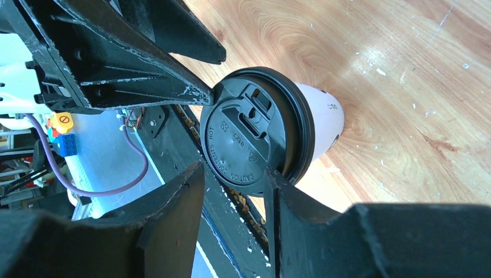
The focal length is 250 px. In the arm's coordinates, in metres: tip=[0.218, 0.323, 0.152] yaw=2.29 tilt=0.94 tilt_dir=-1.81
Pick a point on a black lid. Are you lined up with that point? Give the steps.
Black lid: at (258, 135)
Spot straight below the gripper: (250, 162)
Gap right in the image ≈ 0.007 m
Gap up in the image ≈ 0.019 m
Image right, in the arm's axes = (cos(yaw), sin(yaw)) = (cos(2.29), sin(2.29)) = (-0.659, 0.752)
Image up, in the arm's axes = (-sin(yaw), cos(yaw)) = (-0.752, -0.659)
Move = gap right · image right + gap up · image up = 0.007 · (-0.659, 0.752) + 0.019 · (-0.752, -0.659) = (-0.019, -0.007) m
New position = tip + move = (0.218, 0.323) + (-0.019, -0.007) = (0.199, 0.316) m
Length of the move = √((-0.019)² + (-0.007)²) = 0.02025 m
Lined up (within 0.02 m)? 0.02025 ≥ 0.02, so no
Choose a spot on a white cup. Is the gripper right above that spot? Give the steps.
White cup: at (328, 114)
Spot straight below the gripper: (250, 162)
Gap right in the image ≈ 0.024 m
Gap up in the image ≈ 0.029 m
Image right, in the arm's axes = (cos(yaw), sin(yaw)) = (cos(2.29), sin(2.29)) = (-0.659, 0.752)
Image up, in the arm's axes = (-sin(yaw), cos(yaw)) = (-0.752, -0.659)
Move = gap right · image right + gap up · image up = 0.024 · (-0.659, 0.752) + 0.029 · (-0.752, -0.659) = (-0.038, -0.001) m
New position = tip + move = (0.218, 0.323) + (-0.038, -0.001) = (0.180, 0.322) m
Length of the move = √((-0.038)² + (-0.001)²) = 0.038 m
Lined up (within 0.02 m)? 0.038 ≥ 0.02, so no
